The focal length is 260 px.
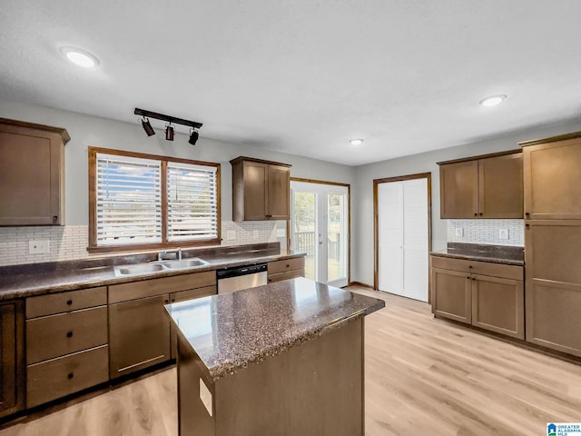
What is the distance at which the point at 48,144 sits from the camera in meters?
2.22

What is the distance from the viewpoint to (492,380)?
229 cm

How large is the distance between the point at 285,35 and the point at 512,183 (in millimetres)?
3212

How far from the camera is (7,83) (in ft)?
6.59

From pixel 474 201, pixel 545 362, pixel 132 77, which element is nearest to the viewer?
pixel 132 77

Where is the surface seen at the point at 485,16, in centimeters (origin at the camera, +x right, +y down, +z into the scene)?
(102, -105, 136)

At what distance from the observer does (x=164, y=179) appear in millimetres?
3088

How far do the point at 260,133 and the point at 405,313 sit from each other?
128 inches

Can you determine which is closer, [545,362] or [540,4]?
[540,4]

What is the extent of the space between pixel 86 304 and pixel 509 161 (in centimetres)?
463

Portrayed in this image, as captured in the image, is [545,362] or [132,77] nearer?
[132,77]

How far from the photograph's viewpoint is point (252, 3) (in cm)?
127

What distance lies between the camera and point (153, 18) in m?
1.37

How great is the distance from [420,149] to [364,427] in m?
3.74

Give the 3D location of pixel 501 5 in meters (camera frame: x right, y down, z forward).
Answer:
(1.05, -1.05, 1.29)

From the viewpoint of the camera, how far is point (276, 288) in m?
1.92

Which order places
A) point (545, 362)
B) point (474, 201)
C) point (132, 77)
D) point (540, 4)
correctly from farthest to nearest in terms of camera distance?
point (474, 201) → point (545, 362) → point (132, 77) → point (540, 4)

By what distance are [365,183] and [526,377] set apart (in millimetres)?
3576

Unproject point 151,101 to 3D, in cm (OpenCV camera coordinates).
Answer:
(-125, -105, 234)

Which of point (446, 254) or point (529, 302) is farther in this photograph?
point (446, 254)

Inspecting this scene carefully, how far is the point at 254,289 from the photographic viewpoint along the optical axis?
1.91m

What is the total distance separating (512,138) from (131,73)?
4280 millimetres

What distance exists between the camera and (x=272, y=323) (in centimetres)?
126
